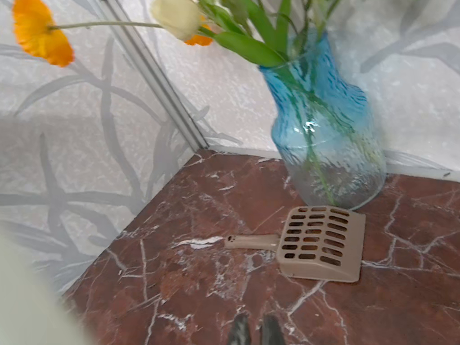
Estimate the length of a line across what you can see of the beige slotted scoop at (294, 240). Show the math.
Actual size ≈ 8.2 cm
Opposite edges: (291, 276), (297, 207)
Size in pixels = sqrt((297 - 291)^2 + (276 - 207)^2) = 69 px
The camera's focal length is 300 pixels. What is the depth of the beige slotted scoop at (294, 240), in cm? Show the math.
Distance = focal length * actual size / size in pixels = 300 * 8.2 / 69 = 35.7 cm
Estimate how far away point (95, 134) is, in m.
0.608
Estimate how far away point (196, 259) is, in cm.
45.4
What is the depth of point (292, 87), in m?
0.340
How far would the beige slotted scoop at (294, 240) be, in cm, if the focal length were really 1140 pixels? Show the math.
Distance = focal length * actual size / size in pixels = 1140 * 8.2 / 69 = 135.5 cm
